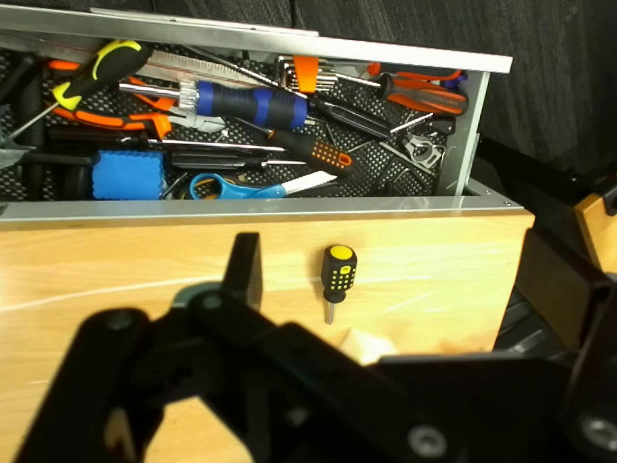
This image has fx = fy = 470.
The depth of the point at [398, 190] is 59.8 cm.
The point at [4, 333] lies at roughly 44.0 cm from the camera.
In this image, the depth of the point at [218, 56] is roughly 47.2 cm.
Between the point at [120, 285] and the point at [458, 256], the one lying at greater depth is the point at [458, 256].
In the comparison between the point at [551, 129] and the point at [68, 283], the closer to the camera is the point at [68, 283].
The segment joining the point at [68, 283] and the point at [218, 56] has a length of 25.7 cm.
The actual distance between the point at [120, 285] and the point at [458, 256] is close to 35.4 cm.
